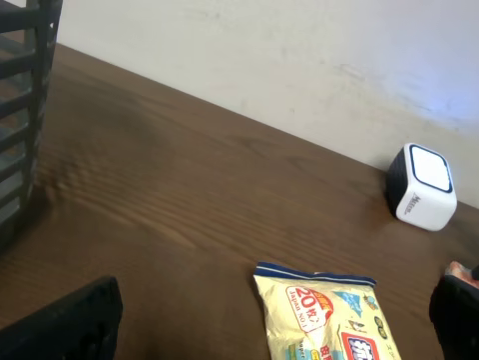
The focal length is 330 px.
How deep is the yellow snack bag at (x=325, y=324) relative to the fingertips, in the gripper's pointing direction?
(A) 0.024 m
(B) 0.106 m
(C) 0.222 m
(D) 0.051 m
B
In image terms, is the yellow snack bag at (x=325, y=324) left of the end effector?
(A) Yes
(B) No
B
